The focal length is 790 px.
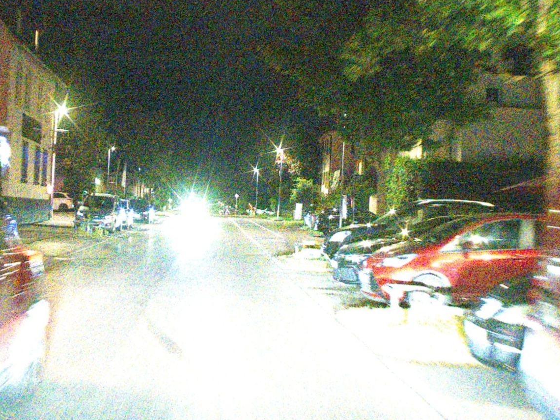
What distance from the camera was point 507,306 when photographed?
22.5 feet

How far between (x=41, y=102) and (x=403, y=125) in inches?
968

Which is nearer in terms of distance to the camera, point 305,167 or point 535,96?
point 535,96

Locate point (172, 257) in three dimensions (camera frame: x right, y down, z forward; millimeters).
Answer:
(-2997, 1274, 22050)

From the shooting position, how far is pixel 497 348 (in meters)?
6.75

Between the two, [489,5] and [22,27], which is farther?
[22,27]

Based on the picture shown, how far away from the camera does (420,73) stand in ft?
63.8

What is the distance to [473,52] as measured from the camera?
10.7 m

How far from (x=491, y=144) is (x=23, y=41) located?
72.8 feet

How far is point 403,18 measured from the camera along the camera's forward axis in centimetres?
1064

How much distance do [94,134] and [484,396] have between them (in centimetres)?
2632

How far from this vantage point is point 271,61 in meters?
22.5

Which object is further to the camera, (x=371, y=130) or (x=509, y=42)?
(x=371, y=130)

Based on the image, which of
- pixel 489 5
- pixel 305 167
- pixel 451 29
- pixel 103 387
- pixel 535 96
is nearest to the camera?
pixel 103 387

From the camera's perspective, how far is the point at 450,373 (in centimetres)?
748

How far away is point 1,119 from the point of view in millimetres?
32719

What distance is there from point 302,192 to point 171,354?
64.2 metres

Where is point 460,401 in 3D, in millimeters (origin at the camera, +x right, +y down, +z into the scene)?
(1440, 1460, 6429)

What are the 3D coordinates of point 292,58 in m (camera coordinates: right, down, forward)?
(0.34, -3.97, 21.86)

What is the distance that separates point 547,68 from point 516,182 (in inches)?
998

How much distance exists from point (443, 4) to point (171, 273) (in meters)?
9.62

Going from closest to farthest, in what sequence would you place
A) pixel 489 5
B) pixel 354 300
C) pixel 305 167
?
pixel 489 5 → pixel 354 300 → pixel 305 167

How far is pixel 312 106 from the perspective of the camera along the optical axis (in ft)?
69.9
